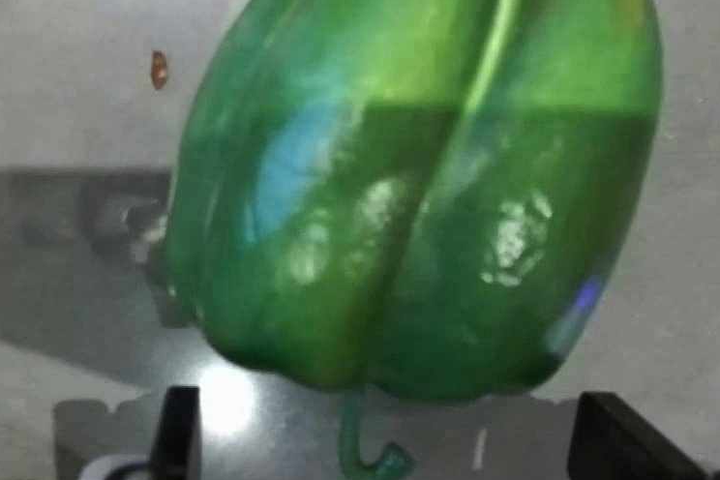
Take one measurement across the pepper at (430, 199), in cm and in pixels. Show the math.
True size ≈ 8.1 cm
Edges: (170, 199), (638, 199)
Size in pixels = 638 - 170 = 468 px
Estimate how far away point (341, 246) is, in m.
0.108
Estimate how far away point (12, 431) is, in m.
0.198
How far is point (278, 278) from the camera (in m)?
0.112
